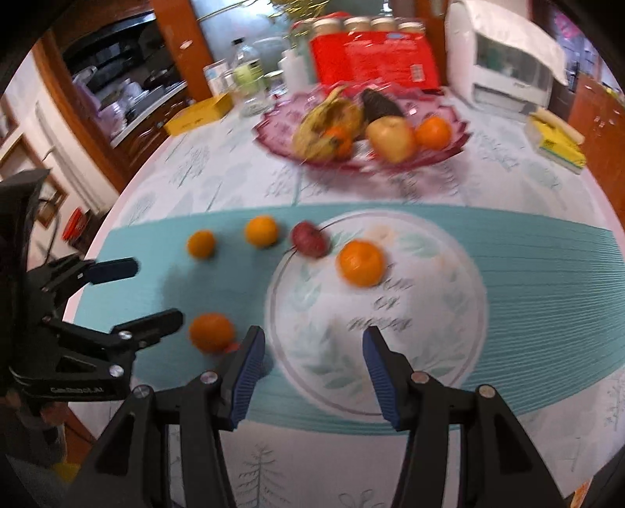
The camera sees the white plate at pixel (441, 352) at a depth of 16.6 cm.
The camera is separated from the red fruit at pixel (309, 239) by 21.0 cm.
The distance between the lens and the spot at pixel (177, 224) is 30.0 cm.
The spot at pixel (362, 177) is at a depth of 27.9 cm.
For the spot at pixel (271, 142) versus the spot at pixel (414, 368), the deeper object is the spot at pixel (271, 142).
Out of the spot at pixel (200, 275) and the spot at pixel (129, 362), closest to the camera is the spot at pixel (129, 362).
